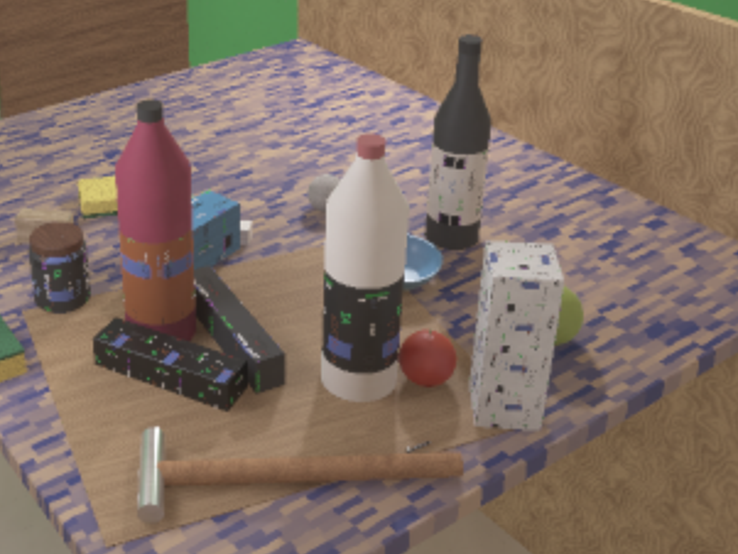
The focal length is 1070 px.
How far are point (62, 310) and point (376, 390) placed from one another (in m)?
0.416

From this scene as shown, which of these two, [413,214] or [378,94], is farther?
[378,94]

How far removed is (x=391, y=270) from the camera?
1.165 meters

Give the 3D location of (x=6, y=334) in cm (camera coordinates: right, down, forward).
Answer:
(-43.3, 7.2, 125.2)

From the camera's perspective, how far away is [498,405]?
1.215 m

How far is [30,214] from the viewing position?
1475 mm

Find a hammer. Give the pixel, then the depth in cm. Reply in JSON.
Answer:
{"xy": [273, 471], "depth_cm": 112.0}

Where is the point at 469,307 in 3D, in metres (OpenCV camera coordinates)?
(0.127, 0.038, 1.425)

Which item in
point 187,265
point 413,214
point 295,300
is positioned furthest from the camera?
point 413,214

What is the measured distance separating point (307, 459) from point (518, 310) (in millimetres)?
266

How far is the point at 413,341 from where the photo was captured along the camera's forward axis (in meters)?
1.259

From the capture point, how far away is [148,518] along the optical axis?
3.511ft

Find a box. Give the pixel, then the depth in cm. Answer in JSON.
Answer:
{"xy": [239, 332], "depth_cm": 126.8}

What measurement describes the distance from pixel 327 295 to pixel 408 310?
22.9cm

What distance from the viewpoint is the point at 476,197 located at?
4.936 feet

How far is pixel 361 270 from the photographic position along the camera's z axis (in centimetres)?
115.4

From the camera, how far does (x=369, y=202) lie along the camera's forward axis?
3.679 ft

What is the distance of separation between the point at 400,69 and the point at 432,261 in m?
0.655

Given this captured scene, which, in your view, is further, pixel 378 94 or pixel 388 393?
pixel 378 94
